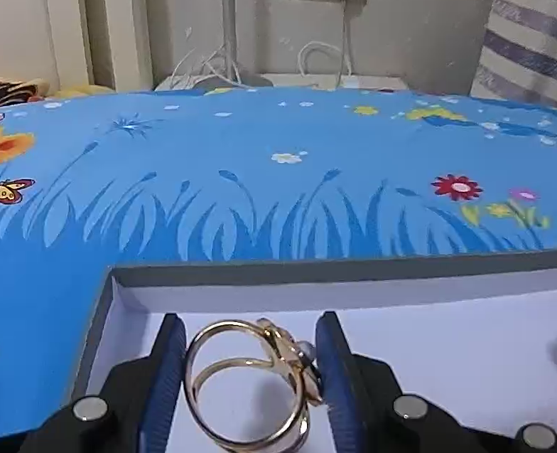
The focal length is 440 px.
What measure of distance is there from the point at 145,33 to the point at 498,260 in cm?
79.4

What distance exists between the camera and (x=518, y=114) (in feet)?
1.35

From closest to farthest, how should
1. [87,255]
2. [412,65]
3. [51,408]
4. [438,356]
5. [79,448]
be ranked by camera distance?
[79,448] → [51,408] → [438,356] → [87,255] → [412,65]

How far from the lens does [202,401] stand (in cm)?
16.8

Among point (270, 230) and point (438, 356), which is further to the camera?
point (270, 230)

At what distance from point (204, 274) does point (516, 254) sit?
15.6 centimetres

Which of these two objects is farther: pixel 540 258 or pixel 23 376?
pixel 540 258

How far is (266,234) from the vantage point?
0.836ft

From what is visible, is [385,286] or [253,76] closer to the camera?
[385,286]

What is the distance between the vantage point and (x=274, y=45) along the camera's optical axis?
836 mm

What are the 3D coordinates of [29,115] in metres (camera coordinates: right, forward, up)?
(-0.235, 0.358, 0.105)

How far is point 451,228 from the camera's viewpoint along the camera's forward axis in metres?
0.26

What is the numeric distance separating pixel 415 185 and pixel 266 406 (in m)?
0.19

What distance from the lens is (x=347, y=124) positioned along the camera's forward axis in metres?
0.36

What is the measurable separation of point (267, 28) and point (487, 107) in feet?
1.75

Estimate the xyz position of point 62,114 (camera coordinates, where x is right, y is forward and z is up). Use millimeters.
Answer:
(-197, 356, 103)

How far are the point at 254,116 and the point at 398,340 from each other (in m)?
0.24

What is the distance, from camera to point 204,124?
0.35m

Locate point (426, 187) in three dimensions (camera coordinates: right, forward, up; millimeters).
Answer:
(105, 297, 27)

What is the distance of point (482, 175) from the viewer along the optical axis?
12.33 inches

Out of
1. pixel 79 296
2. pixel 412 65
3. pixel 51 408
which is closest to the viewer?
pixel 51 408

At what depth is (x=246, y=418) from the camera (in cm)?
16.3

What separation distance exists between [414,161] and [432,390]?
19.5 cm
